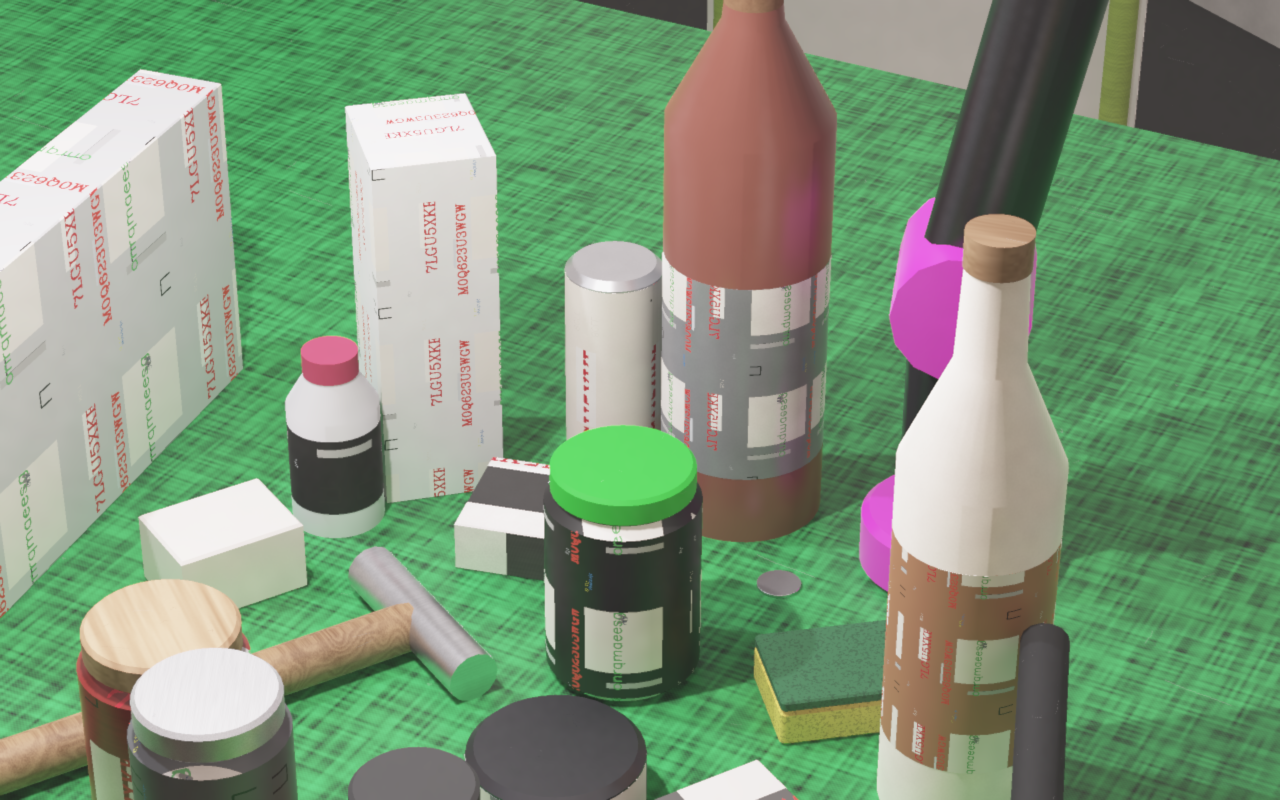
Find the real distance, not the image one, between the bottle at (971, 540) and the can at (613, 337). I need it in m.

Around 0.33 m, point to point.

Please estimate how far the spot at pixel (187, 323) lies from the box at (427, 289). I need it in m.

Around 0.18 m, point to point.

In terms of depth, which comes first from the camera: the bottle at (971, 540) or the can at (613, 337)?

The bottle.

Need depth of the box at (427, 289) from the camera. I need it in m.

Approximately 1.54 m.

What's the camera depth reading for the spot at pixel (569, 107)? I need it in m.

Close to 2.02 m.

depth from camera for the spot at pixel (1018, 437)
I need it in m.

The depth is 1.26 m.

